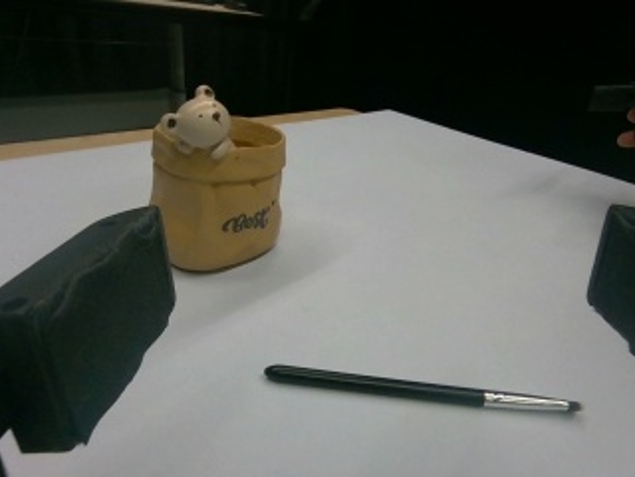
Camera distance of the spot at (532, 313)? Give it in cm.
26.5 centimetres
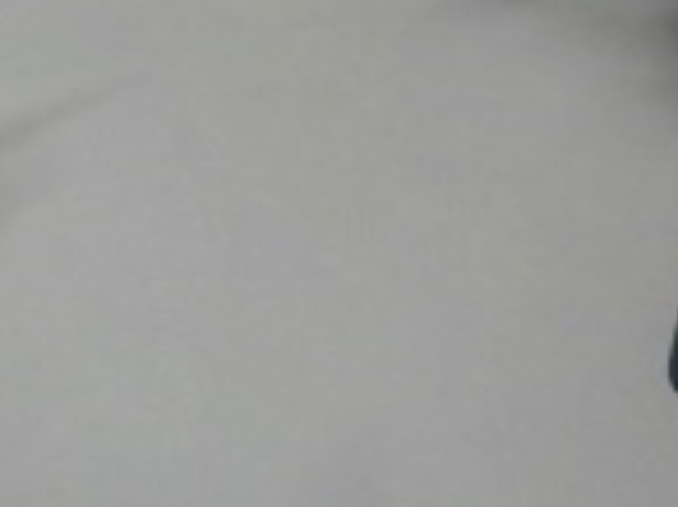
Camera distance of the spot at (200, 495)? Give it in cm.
18.0 centimetres
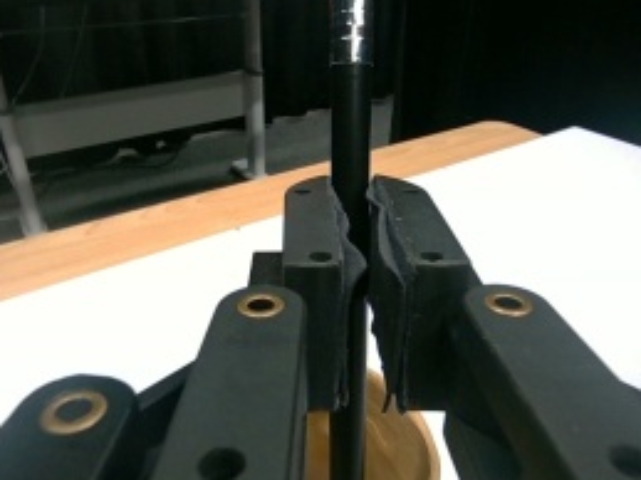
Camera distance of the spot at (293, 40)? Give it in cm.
221.9 centimetres
